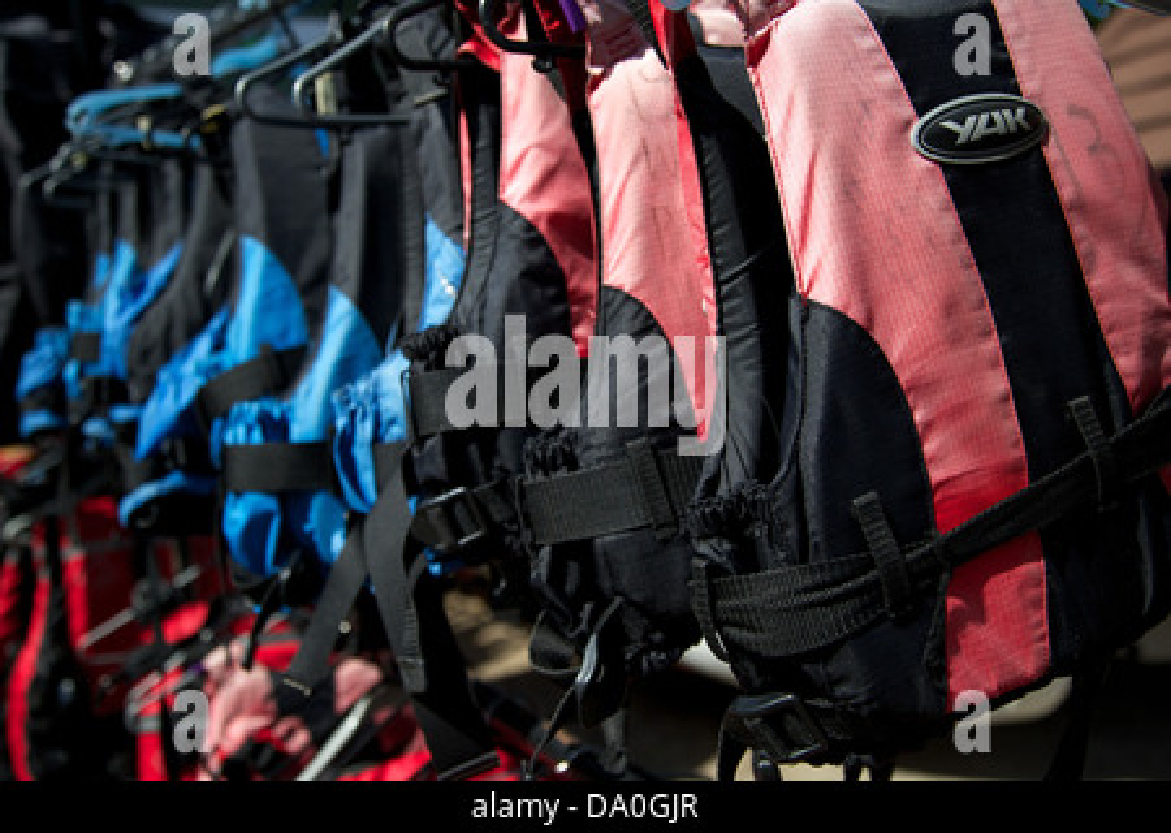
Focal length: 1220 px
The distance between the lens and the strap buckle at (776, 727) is 0.756 meters.
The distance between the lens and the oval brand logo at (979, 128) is 0.716 meters.
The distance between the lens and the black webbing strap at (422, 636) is 0.964 meters.
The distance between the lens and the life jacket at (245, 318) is 1.164 meters.
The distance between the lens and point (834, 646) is 0.710 meters.
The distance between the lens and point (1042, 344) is 0.722 meters.
